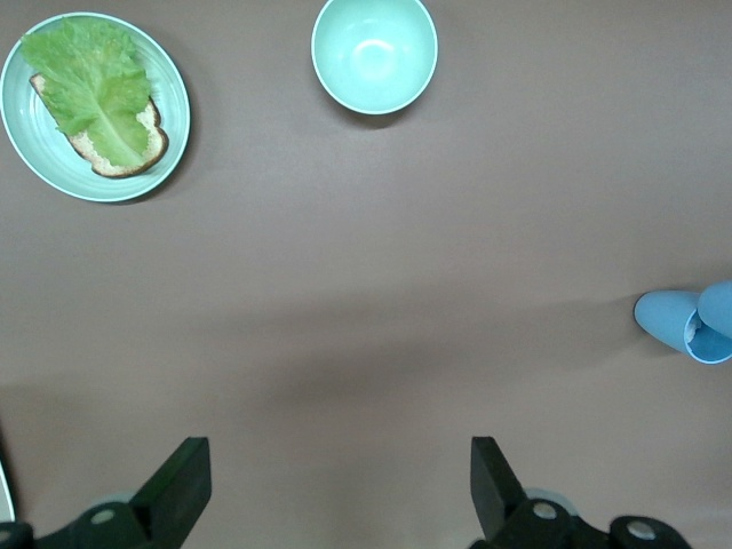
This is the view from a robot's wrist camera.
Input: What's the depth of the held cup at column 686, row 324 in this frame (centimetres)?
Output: 50.9cm
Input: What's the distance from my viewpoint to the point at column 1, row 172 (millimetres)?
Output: 514mm
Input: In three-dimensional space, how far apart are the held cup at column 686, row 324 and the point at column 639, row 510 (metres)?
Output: 0.333m
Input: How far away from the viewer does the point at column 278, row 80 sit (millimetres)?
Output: 521mm
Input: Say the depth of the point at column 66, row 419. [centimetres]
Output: 56.9cm
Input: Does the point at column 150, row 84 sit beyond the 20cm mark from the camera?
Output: Yes
